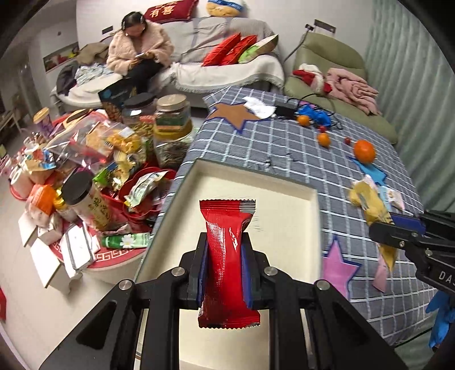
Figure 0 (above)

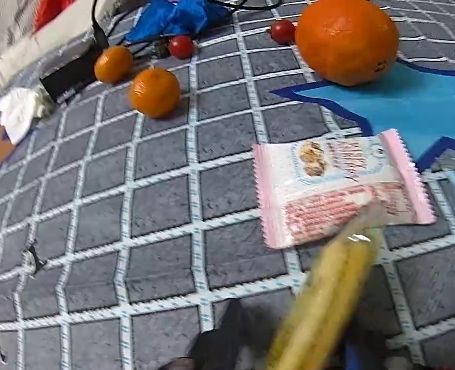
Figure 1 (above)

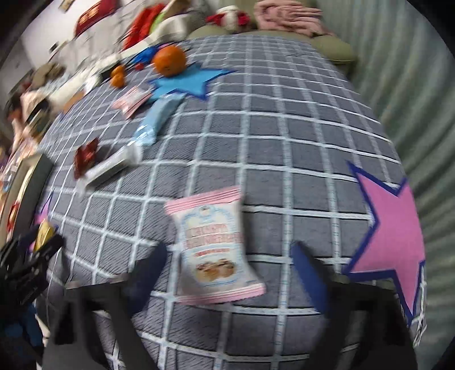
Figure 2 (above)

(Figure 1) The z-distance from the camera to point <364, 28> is 152 mm.
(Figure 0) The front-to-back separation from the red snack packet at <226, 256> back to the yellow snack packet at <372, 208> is 153 mm.
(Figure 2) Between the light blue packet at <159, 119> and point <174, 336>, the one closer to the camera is point <174, 336>.
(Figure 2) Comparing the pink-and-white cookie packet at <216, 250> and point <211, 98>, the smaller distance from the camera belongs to the pink-and-white cookie packet at <216, 250>.
